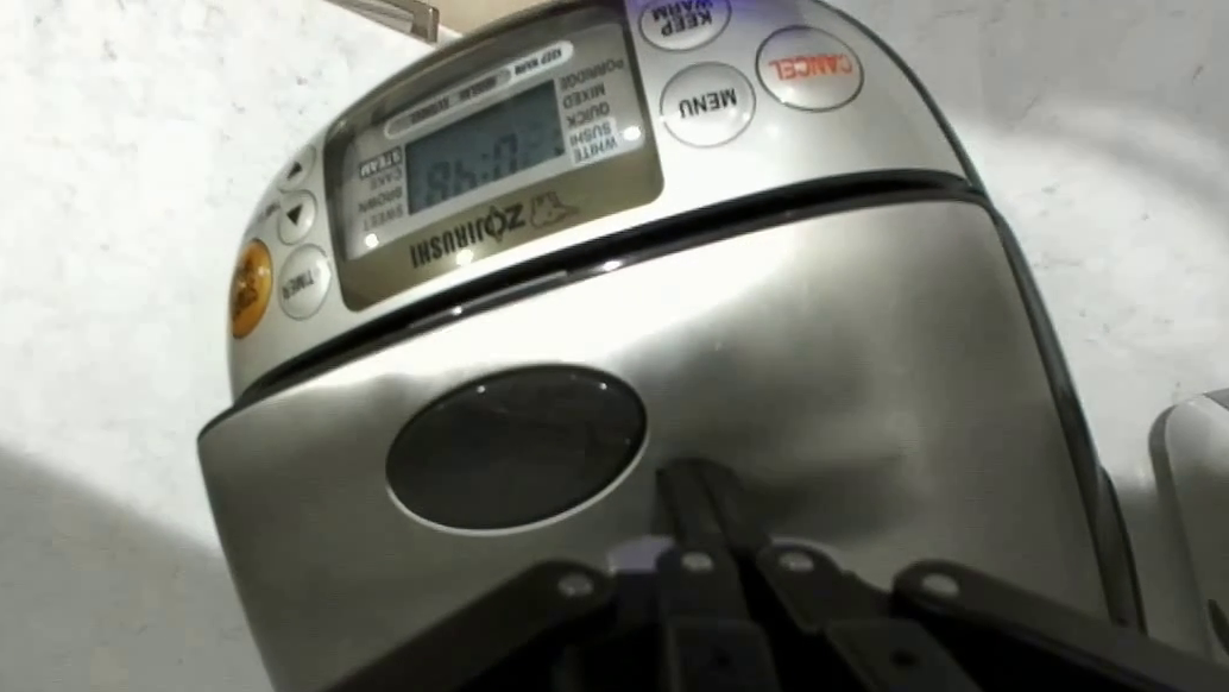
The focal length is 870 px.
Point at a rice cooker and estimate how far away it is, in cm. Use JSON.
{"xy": [630, 251], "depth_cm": 19.0}
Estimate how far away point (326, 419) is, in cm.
20.6
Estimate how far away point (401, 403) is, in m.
0.200
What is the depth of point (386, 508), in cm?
20.8
